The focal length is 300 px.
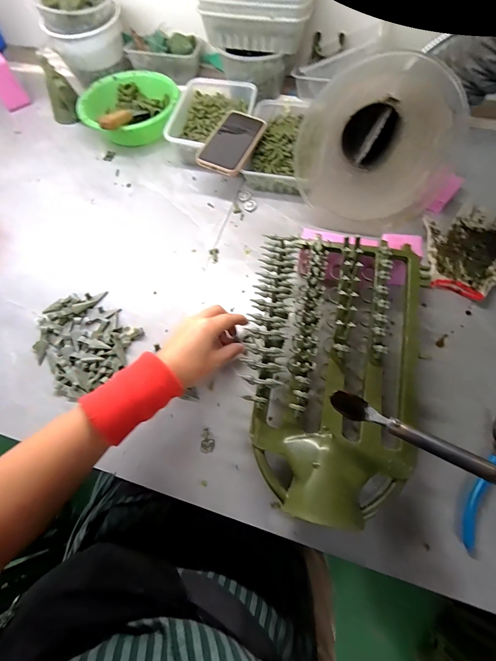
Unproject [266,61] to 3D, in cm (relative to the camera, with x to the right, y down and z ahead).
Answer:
(3.9, -55.6, 61.9)

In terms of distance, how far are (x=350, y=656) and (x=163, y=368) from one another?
1.202m

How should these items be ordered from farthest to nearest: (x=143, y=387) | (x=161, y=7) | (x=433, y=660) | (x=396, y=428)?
(x=433, y=660) → (x=161, y=7) → (x=143, y=387) → (x=396, y=428)

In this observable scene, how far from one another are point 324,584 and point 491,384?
36.6 cm

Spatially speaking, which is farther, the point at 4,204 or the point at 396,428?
the point at 4,204

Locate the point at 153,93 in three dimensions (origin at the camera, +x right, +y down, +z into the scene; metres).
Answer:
(-0.208, -0.523, 0.662)

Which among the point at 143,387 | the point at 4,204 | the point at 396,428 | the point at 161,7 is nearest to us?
the point at 396,428

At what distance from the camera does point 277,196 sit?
56.6 cm

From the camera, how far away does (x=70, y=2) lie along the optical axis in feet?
1.970

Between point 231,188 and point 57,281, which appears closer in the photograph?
point 57,281

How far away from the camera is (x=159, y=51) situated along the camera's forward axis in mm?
678

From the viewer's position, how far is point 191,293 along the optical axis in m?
0.482

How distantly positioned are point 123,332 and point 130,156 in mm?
412

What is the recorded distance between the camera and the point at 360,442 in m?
0.321

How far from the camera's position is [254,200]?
561 millimetres

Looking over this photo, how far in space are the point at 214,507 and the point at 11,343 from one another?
0.387 meters

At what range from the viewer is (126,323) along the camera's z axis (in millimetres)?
464

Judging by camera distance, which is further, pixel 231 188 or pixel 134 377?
pixel 231 188

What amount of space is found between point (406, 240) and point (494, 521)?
35.6 centimetres

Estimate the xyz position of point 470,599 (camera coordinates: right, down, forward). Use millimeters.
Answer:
(227, 275, 306)

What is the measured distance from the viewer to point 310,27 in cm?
64.0

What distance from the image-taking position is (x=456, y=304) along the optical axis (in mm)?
448

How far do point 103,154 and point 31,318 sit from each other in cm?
39.9
